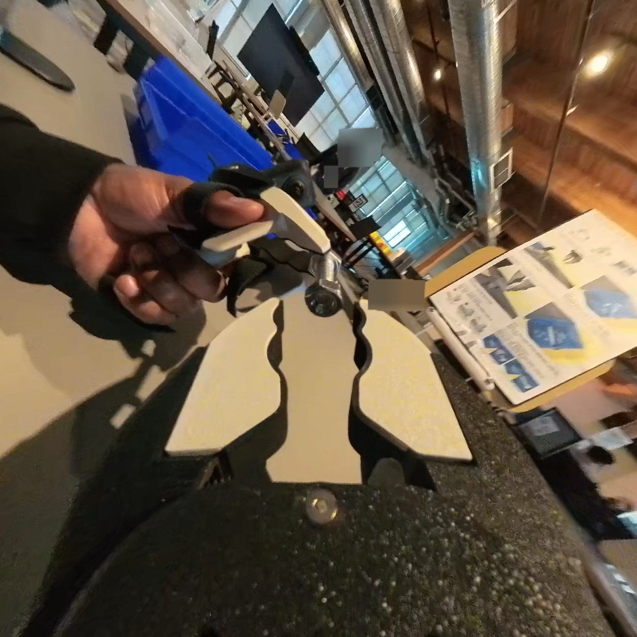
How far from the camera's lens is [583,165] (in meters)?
3.380

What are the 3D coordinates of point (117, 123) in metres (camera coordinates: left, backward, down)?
(0.295, -0.393, -0.286)

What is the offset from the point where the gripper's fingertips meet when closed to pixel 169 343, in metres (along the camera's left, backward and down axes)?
(0.127, -0.086, 0.032)

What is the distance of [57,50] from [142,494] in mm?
645

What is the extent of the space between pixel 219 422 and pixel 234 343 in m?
0.033

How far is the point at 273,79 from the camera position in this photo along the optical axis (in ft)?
15.906

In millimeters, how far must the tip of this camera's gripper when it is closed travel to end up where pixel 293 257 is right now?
60

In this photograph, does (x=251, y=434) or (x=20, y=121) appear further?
(x=20, y=121)

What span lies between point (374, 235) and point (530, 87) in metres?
2.602

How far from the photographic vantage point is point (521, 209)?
15.193ft

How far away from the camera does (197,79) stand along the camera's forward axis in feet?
4.642

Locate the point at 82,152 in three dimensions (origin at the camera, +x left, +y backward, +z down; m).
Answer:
(0.146, -0.165, -0.103)

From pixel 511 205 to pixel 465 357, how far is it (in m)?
5.644

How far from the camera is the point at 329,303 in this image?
0.407ft

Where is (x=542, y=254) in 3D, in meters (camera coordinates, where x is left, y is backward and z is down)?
(-0.506, -0.602, -0.145)

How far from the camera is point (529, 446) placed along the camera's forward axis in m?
1.932

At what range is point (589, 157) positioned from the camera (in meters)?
3.232

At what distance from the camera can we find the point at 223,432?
6.5 cm

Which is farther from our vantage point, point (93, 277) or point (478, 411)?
point (93, 277)

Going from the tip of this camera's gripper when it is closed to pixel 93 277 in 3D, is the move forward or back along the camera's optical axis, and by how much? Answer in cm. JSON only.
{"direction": "forward", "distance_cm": 3.0}

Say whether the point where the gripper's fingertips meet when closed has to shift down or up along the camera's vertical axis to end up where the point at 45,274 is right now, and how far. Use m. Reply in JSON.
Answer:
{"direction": "up", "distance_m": 0.020}

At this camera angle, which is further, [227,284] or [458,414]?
[227,284]

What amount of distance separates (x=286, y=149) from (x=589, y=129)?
3.191 meters

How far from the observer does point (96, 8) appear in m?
2.844

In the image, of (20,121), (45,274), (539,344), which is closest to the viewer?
(20,121)

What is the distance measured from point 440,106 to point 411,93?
0.563 metres

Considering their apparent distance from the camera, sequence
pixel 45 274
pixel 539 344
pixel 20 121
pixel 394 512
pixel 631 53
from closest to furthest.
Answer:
pixel 394 512 < pixel 20 121 < pixel 45 274 < pixel 539 344 < pixel 631 53
